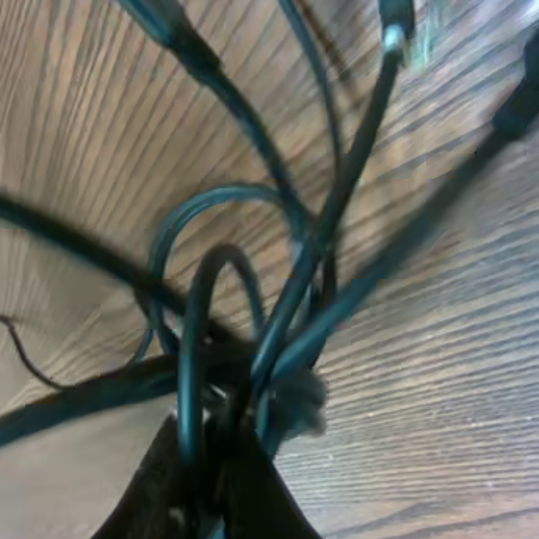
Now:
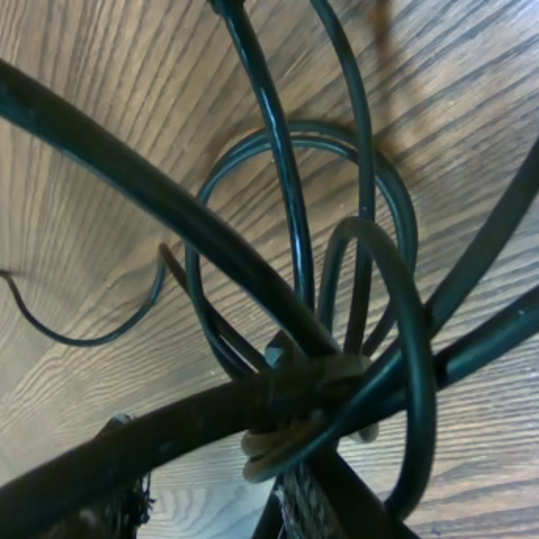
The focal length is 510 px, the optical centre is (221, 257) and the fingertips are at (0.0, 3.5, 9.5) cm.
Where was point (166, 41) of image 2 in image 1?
[149, 108]
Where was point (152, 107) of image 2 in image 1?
[135, 163]
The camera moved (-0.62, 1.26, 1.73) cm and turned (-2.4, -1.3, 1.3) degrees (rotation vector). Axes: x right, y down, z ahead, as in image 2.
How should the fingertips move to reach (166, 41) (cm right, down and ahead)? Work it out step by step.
Same point in image 1: (149, 108)
Lens distortion: small
Without the rotation = (149, 108) rotated by (2.4, 1.3, -1.3) degrees = (156, 87)
Parallax in y = 87 − 41 = 46 px
Pixels from centre = 87 − 257 = -170 px
Depth = (focal length × move down − pixels from centre × move ahead) / parallax = (510 × 1.26 − (-170) × 1.73) / 46 = (642.6 − (-294.1)) / 46 = 936.7 / 46 = 20.4 cm
Right of the camera = (x − centre x) × depth / focal length = (166 − 221) × 20.4 / 510 = -2.2 cm
Down from the camera = (y − centre y) × depth / focal length = (41 − 257) × 20.4 / 510 = -8.6 cm
From the fingertips = (right, down, depth) − fingertips = (-2.2, -8.6, 20.4) − (0.0, 3.5, 9.5) = (-2.2, -12.1, 10.9) cm
Between the fingers? no
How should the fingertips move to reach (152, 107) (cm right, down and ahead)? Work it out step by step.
Same point in image 1: (135, 163)
Lens distortion: small
Without the rotation = (135, 163) rotated by (2.4, 1.3, -1.3) degrees = (144, 143)
Parallax in y = 143 − 107 = 36 px
Pixels from centre = 143 − 257 = -114 px
Depth = (focal length × move down − pixels from centre × move ahead) / parallax = (510 × 1.26 − (-114) × 1.73) / 36 = (642.6 − (-197.22)) / 36 = 839.82 / 36 = 23.3 cm
Right of the camera = (x − centre x) × depth / focal length = (152 − 221) × 23.3 / 510 = -3.2 cm
Down from the camera = (y − centre y) × depth / focal length = (107 − 257) × 23.3 / 510 = -6.9 cm
From the fingertips = (right, down, depth) − fingertips = (-3.2, -6.9, 23.3) − (0.0, 3.5, 9.5) = (-3.2, -10.4, 13.8) cm
Between the fingers? no
